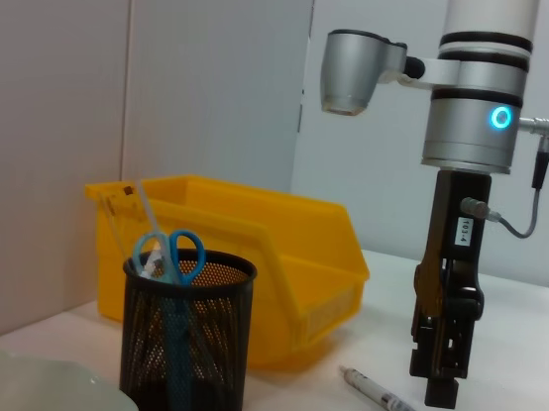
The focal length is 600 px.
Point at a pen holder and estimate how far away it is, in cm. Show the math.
Pixel: (185, 377)
Edges: (122, 348), (246, 352)
Size in the image = sqrt((246 - 122)^2 + (352 - 348)^2) = 124 px
True size ≈ 7.5 cm
Distance from the camera = focal length * true size / size in the image = 600 * 7.5 / 124 = 36.3 cm
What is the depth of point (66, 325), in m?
0.526
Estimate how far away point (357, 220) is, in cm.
92.0
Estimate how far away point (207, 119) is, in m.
0.703
